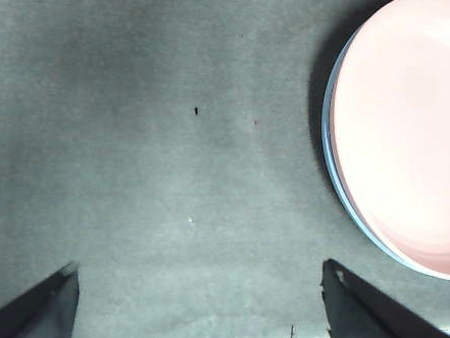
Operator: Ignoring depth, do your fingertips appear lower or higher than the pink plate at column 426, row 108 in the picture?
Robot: The fingertips are lower in the picture.
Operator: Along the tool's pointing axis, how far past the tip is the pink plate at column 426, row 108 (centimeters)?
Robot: Roughly 23.6 centimeters ahead of the tips.
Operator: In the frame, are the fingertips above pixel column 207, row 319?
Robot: Yes.
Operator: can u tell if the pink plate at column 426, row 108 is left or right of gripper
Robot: Going by the photo, right.
